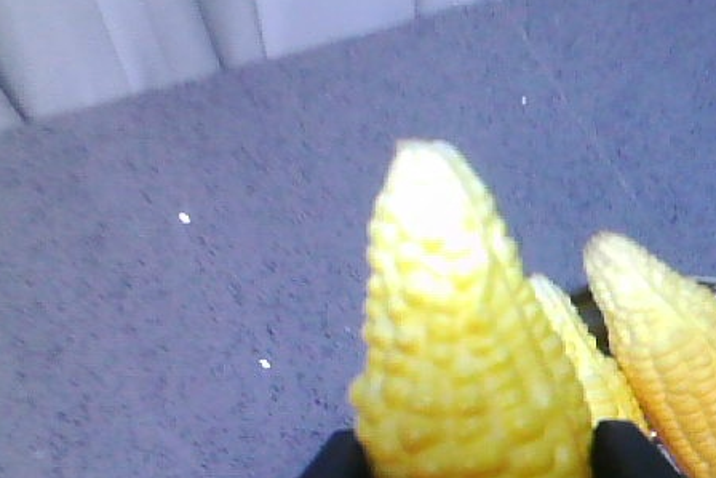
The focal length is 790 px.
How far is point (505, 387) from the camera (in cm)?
10.3
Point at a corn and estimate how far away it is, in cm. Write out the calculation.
Location: (467, 394)
Endpoints: (358, 435), (586, 410)
Size in the image = sqrt((586 - 358)^2 + (435 - 410)^2) = 229 px
Actual size ≈ 3.2 cm
Distance from the camera = focal length * actual size / size in the image = 790 * 3.2 / 229 = 11.0 cm
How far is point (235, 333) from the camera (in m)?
0.414
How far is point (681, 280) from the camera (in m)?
0.246
